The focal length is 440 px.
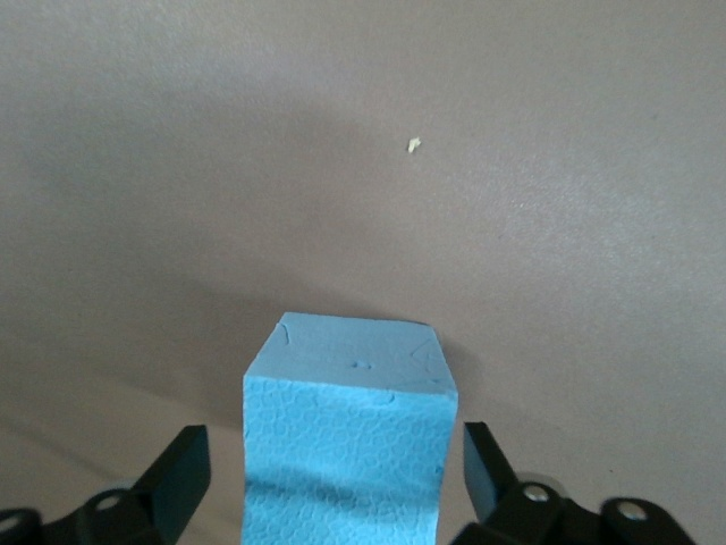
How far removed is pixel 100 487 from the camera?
191 mm

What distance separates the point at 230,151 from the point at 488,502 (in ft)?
0.461

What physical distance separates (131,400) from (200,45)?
14.1 centimetres

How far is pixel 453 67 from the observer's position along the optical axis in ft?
0.493

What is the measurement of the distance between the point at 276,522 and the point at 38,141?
15.6 centimetres

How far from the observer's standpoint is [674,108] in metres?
0.151

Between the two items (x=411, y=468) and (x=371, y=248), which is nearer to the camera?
(x=411, y=468)

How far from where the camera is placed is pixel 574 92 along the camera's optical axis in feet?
0.496

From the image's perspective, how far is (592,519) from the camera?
10.2 cm

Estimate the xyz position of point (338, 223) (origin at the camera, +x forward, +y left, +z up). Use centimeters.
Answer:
(16.4, 1.0, 1.9)

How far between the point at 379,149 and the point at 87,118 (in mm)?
106

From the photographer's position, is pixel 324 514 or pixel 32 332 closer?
pixel 324 514

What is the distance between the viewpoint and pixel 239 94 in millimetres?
154

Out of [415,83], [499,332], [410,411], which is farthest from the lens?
[499,332]

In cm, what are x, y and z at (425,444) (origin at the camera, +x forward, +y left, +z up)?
(12.1, -1.7, -4.7)

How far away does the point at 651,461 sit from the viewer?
184 mm

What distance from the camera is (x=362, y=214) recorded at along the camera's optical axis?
0.163 metres

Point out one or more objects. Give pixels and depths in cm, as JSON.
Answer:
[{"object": "small pale crumb", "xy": [413, 143], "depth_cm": 15.6}, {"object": "blue block", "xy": [346, 437], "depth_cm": 12.1}]
